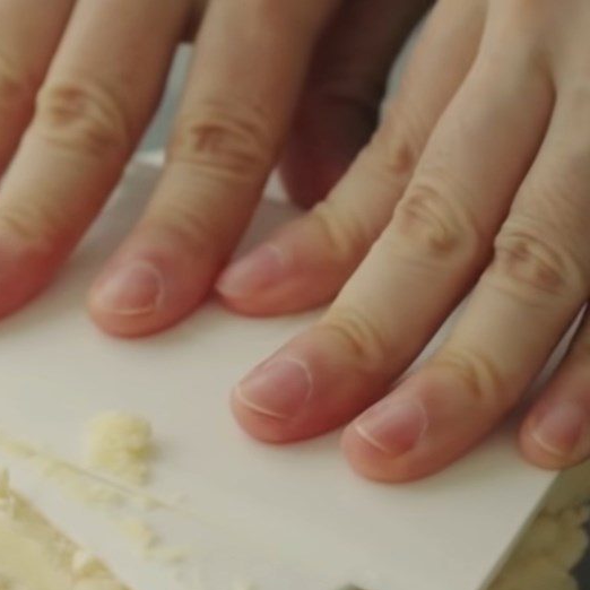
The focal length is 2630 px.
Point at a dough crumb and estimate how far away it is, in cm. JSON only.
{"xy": [120, 445], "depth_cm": 41.8}
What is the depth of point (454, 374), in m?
0.420
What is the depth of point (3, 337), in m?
0.452
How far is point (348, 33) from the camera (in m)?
0.530
